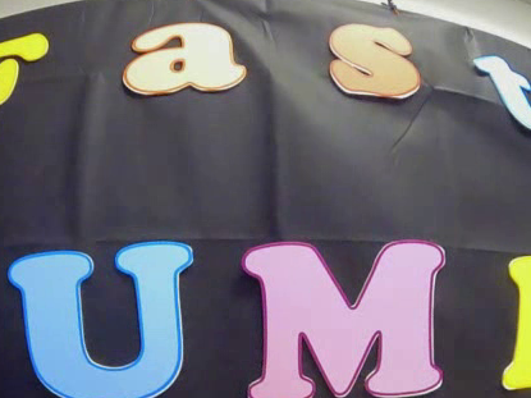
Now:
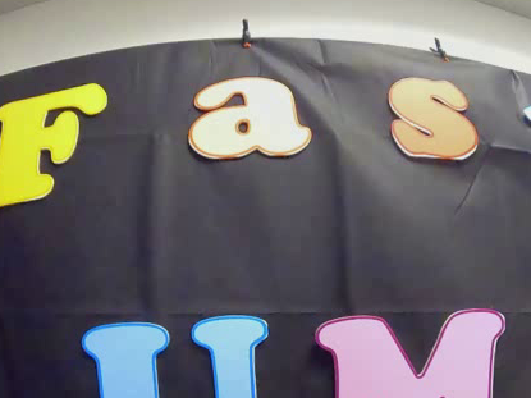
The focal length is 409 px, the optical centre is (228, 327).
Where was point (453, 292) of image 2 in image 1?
[389, 223]
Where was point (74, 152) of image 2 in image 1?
[12, 95]
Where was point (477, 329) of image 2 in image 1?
[415, 261]
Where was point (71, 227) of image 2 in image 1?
[3, 163]
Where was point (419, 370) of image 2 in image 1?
[352, 301]
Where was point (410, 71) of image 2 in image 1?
[355, 18]
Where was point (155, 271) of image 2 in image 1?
[82, 201]
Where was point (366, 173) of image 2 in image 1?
[300, 107]
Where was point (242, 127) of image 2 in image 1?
[177, 66]
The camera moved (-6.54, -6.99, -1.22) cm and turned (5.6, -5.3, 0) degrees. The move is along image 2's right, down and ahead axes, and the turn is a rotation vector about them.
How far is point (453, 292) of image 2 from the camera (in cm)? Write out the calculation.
Same point in image 1: (389, 223)
Lens distortion: too large to triangulate
Depth by eye ≈ 66.8 cm
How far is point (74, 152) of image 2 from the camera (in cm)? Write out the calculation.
Same point in image 1: (12, 95)
Lens distortion: too large to triangulate
Depth by eye ≈ 73.2 cm
